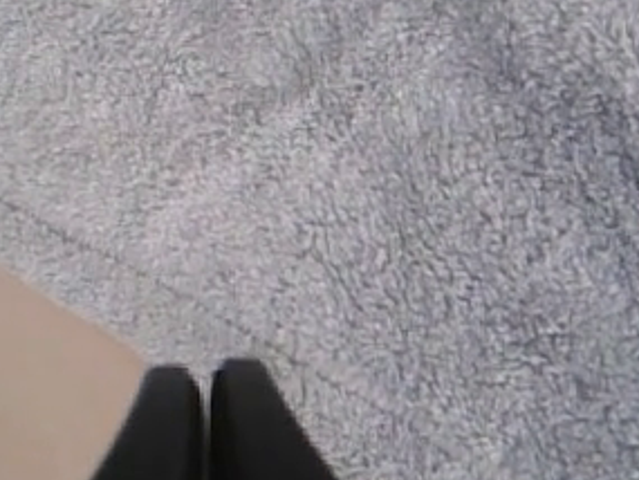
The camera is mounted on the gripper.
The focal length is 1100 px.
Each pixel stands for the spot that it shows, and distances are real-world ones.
(1) How far are pixel (205, 476) and pixel (265, 326) from each other? Round it.
Solution: Around 10 cm
(2) Let me know the depth of pixel (205, 476). Round it.
Solution: Around 10 cm
(3) Depth reading at pixel (265, 326)? Round it.
Solution: Around 20 cm
(4) What distance separates pixel (454, 299) from the camera? Round it.
Solution: Around 18 cm
(5) Say which is nearer to the lens: pixel (613, 117) or pixel (209, 312).
Solution: Pixel (613, 117)
